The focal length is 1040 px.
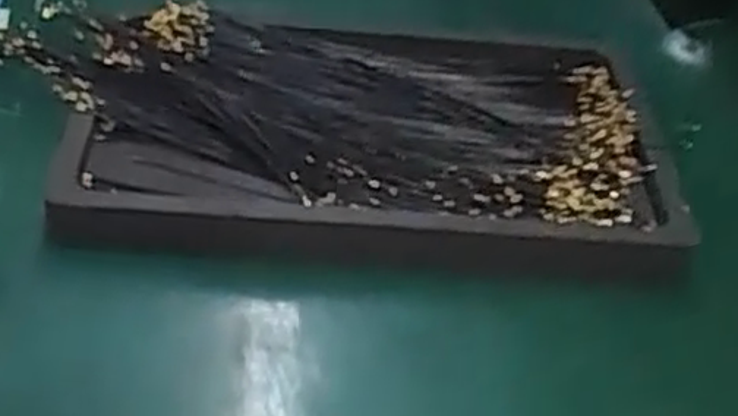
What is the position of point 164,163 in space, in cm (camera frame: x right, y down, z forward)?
(-8.2, -1.8, 41.5)

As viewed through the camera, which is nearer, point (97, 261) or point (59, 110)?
point (97, 261)

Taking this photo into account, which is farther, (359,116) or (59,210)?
(359,116)

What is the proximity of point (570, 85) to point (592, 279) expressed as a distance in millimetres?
116

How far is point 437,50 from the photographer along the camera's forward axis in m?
0.496

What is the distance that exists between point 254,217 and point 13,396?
0.355ft

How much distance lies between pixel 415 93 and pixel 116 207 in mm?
149

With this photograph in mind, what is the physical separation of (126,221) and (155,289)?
0.027m

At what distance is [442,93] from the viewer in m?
0.468

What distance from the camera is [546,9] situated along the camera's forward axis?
63.5 centimetres

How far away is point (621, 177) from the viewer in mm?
429

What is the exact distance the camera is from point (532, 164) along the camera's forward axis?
431mm

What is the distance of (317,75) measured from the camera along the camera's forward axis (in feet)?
1.502

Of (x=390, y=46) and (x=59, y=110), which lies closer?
(x=59, y=110)

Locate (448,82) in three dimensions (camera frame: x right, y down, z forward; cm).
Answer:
(3.6, -5.7, 47.3)

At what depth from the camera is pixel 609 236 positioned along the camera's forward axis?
0.398 m

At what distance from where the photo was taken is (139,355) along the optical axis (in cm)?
35.2

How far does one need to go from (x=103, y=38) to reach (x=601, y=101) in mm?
223

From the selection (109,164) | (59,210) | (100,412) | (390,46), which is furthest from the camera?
(390,46)

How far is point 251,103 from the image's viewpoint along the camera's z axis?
1.457ft

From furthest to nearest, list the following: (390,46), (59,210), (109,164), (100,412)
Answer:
(390,46)
(109,164)
(59,210)
(100,412)

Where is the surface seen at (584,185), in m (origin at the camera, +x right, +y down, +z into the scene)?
(0.087, -0.009, 0.423)

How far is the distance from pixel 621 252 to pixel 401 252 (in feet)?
0.269
